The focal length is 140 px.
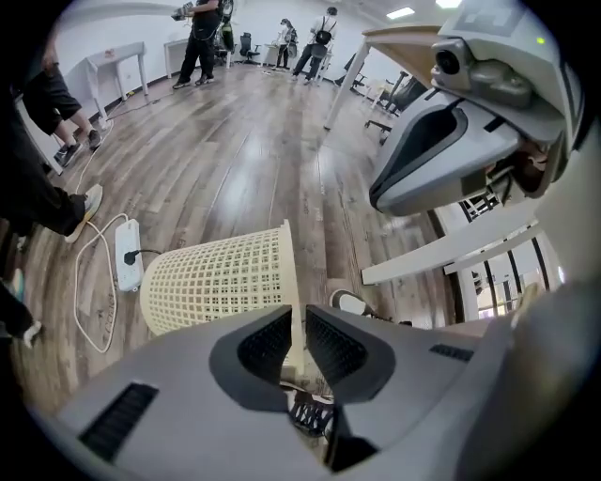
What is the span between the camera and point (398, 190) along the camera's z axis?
7.5 cm

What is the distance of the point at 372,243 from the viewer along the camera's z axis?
0.556 metres

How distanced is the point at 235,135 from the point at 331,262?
80.2 centimetres

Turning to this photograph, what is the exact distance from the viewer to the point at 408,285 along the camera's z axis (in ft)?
1.697

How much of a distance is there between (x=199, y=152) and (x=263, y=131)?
0.396 m

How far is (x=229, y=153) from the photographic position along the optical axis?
557mm

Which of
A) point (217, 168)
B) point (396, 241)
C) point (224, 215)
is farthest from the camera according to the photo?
point (396, 241)

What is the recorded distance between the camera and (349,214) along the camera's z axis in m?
0.588

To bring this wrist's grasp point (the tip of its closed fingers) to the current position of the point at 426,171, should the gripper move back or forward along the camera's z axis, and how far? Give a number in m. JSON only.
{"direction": "back", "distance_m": 0.051}

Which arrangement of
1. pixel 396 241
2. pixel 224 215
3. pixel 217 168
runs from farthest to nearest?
pixel 396 241 > pixel 217 168 > pixel 224 215

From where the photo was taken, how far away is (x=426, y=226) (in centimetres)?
78.4

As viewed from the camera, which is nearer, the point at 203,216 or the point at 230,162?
the point at 203,216

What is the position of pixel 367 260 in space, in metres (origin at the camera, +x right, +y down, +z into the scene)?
(0.256, 0.086, 0.511)

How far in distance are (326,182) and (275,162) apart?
256mm

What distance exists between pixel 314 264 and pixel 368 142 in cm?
133.6

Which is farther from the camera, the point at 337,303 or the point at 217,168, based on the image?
the point at 217,168

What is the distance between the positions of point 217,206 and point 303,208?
12.19 inches

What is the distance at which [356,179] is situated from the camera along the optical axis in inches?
28.72

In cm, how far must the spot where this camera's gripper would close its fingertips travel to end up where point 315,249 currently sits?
36.1

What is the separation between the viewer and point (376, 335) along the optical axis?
0.171 feet

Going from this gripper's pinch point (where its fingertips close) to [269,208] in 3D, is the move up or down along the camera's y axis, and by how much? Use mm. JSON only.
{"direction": "up", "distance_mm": 160}

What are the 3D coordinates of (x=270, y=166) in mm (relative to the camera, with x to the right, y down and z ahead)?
(-133, -319, 585)

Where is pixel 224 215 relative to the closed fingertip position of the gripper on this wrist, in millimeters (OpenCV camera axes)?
(-256, -128, 320)

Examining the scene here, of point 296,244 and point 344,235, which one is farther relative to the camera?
point 344,235

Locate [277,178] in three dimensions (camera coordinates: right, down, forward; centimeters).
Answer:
(-9.7, -25.3, 56.4)

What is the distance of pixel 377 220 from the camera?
0.633 m

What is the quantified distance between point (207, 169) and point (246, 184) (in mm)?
193
